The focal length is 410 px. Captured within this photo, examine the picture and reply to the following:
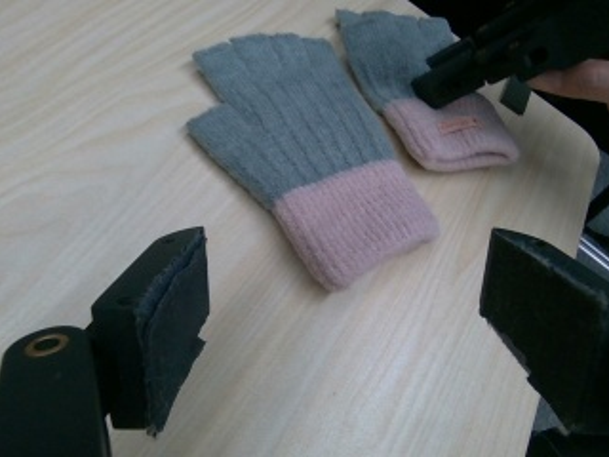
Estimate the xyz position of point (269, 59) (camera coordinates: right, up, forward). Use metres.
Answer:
(-0.021, 0.099, 0.241)

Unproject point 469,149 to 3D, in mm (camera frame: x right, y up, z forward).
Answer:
(100, 48, 249)

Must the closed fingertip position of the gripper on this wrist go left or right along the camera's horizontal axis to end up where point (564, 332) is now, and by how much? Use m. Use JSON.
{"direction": "right", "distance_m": 0.035}

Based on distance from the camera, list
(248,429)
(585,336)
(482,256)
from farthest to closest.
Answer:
(482,256) → (248,429) → (585,336)

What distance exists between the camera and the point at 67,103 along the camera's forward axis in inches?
7.95

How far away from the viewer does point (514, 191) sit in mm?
270

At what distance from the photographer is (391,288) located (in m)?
0.210

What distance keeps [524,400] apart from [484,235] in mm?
92

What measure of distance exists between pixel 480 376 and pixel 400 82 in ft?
0.589

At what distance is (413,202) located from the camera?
218 mm

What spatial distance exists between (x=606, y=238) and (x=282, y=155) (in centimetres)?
132.6

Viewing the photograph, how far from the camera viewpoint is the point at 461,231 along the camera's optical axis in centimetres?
24.1

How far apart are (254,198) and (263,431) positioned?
106mm

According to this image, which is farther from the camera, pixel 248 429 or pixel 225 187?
pixel 225 187

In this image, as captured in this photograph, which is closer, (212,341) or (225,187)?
(212,341)

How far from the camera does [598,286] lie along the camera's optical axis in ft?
0.230

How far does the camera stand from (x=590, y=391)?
0.069 m

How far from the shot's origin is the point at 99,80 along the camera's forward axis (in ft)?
0.700

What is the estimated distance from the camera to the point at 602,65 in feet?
0.695

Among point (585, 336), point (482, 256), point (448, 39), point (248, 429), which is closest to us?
point (585, 336)

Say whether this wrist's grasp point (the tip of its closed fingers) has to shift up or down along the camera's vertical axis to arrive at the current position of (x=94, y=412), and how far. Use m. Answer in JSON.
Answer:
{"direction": "down", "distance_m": 0.017}

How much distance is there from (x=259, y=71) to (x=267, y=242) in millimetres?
103

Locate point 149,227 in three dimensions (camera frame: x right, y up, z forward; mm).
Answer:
(-70, 0, 187)

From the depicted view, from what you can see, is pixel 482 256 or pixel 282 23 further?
pixel 282 23

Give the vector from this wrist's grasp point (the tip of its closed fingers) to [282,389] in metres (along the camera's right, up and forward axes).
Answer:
(-0.021, -0.061, 0.061)

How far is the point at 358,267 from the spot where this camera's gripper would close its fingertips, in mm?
77

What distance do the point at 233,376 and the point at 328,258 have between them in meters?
0.064
